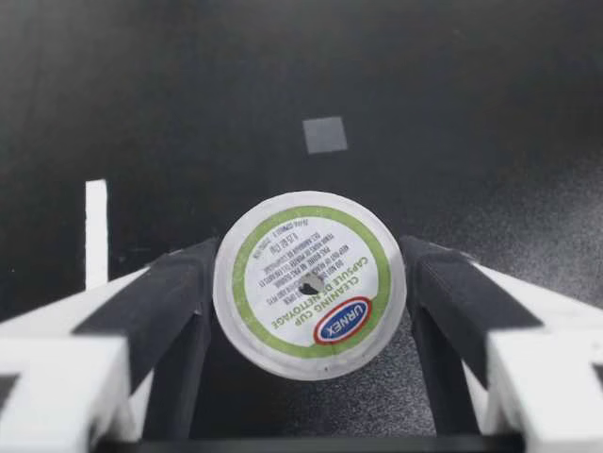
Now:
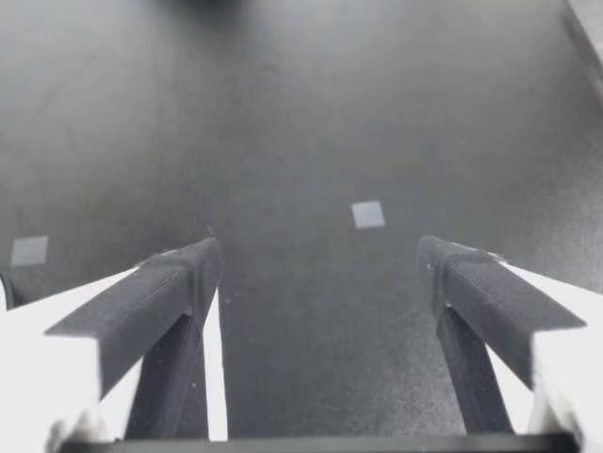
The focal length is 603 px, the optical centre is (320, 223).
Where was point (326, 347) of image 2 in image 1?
hidden
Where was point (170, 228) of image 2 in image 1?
[45, 160]
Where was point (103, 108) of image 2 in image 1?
out of view
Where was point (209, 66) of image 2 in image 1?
out of view
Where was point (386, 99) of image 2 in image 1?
out of view
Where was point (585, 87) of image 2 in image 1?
out of view
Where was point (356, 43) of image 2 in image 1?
out of view
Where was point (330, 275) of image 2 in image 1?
hidden
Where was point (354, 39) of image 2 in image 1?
out of view
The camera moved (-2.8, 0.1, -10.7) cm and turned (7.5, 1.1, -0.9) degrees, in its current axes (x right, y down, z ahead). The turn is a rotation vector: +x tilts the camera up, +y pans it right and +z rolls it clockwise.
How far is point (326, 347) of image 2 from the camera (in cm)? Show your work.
Match in image 1: hidden, so can't triangulate
Estimated depth ≈ 32.2 cm
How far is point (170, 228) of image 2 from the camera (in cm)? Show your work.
Match in image 1: (45, 160)
Lens distortion: small
Without the rotation = (45, 160) rotated by (-7.5, -1.1, 0.9) degrees = (33, 235)
Parallax in x = 33 − 170 = -137 px
Pixels from centre = 33 − 320 = -287 px
Depth = (focal length × move right − pixels from centre × move ahead) / parallax = (603 × (-2.8) − (-287) × (-10.7)) / (-137) = (-1688.4 − 3070.9) / (-137) = -4759.3 / (-137) = 34.7 cm
